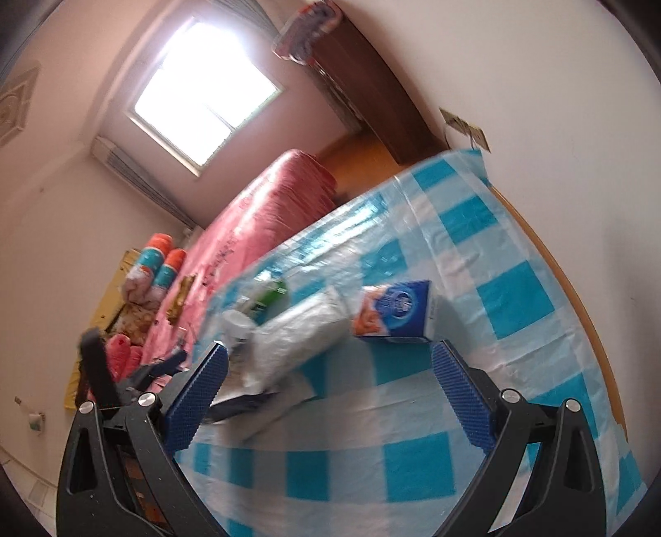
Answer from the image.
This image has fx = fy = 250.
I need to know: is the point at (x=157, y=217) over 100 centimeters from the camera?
yep

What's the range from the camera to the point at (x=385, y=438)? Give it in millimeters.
179 millimeters

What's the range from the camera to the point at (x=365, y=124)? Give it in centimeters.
216.5 centimeters

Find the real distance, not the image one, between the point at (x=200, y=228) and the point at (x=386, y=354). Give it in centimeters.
310.5 centimeters

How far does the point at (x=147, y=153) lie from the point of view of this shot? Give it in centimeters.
220.6 centimeters

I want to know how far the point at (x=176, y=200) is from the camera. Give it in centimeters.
270.6 centimeters

